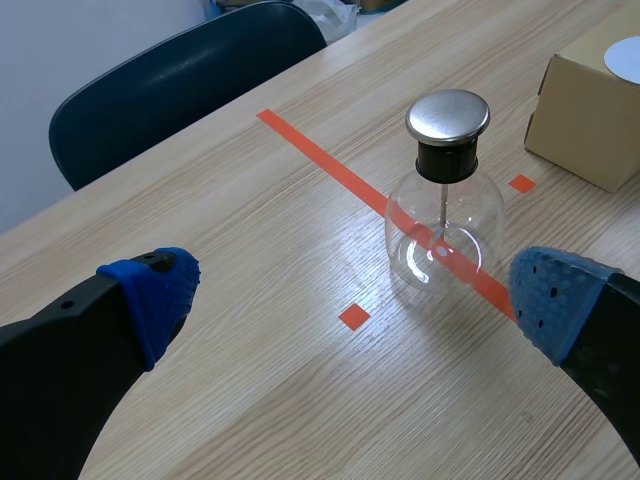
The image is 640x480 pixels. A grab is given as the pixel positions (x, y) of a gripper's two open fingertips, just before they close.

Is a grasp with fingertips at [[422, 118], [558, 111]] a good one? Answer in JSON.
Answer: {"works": false, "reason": "slips"}

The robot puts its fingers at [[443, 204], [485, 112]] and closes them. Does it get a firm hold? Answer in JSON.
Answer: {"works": true}

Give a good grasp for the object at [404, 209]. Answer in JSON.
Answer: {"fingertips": [[384, 155], [505, 168]]}

